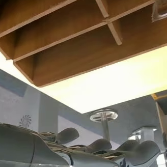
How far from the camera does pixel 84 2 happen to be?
0.20m

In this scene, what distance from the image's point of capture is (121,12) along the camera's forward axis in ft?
0.57

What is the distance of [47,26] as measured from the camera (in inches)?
8.43

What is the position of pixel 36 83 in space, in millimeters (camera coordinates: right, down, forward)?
(-48, 0, 233)

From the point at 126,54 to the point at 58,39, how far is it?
0.205 feet

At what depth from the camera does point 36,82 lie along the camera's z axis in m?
0.23

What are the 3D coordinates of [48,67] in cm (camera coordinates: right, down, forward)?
(-3.6, -1.7, 23.5)

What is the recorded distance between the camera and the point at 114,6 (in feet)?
0.59

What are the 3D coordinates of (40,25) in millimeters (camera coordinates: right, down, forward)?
(-42, -56, 220)

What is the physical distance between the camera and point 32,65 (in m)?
0.24

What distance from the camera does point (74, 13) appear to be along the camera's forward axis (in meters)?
0.20

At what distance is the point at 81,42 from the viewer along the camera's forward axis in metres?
0.23

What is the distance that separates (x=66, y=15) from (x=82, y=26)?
27mm

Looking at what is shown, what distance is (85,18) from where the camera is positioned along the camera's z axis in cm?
19.2
